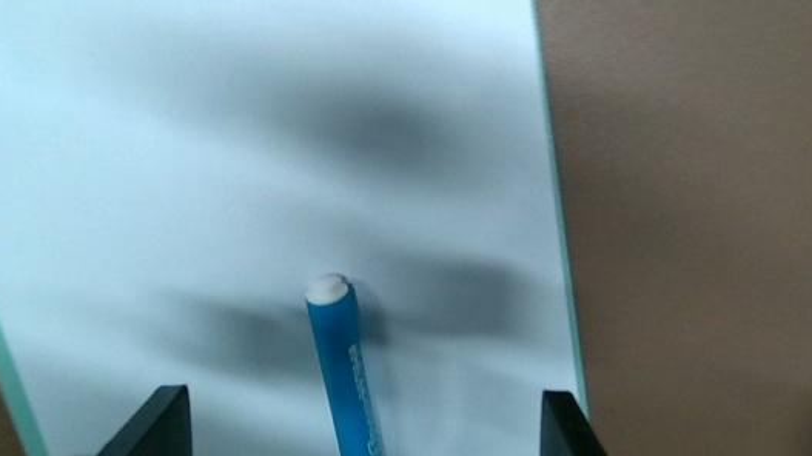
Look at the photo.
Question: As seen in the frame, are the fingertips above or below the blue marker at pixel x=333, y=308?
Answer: below

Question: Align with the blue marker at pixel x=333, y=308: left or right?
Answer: left

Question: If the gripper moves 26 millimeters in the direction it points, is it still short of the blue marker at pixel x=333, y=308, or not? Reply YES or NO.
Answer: YES

